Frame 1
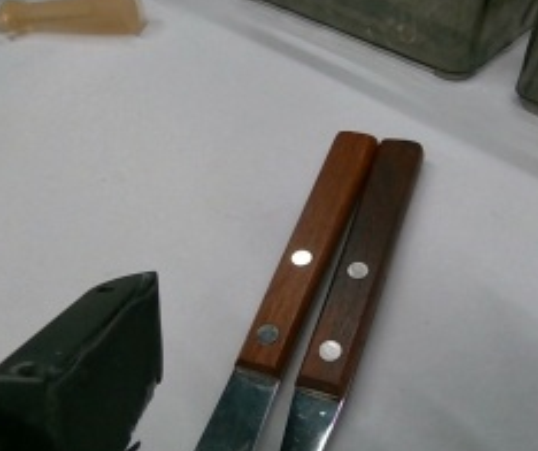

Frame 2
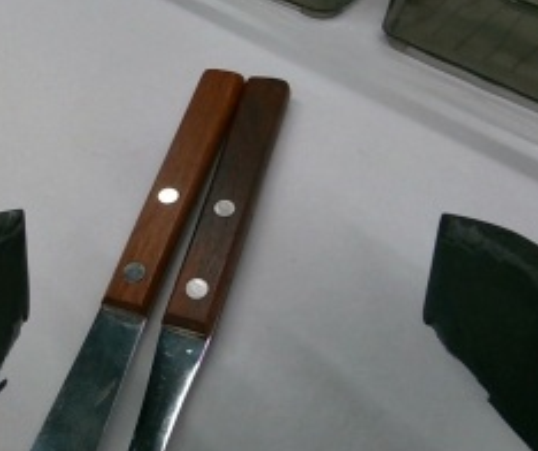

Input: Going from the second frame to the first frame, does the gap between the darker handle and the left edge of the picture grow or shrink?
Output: grow
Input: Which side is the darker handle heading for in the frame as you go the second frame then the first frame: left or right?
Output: right
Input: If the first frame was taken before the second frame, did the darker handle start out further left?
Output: no
